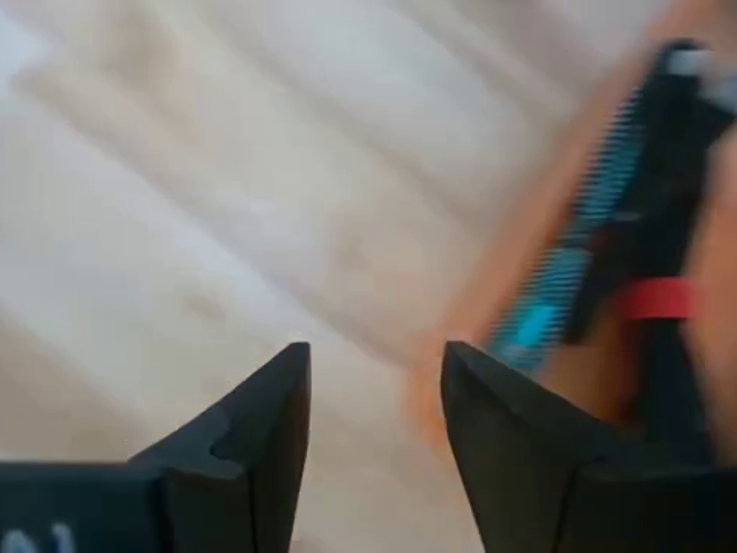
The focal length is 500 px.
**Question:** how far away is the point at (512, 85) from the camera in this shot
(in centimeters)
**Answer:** Around 22.8 centimeters.

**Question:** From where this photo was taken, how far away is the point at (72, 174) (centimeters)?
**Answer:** Around 18.6 centimeters.

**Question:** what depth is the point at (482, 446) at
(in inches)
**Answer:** Around 3.3 inches.

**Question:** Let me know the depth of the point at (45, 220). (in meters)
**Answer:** Around 0.182 meters.

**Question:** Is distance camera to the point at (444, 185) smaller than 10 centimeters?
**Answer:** No.

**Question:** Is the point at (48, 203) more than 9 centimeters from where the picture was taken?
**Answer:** Yes.

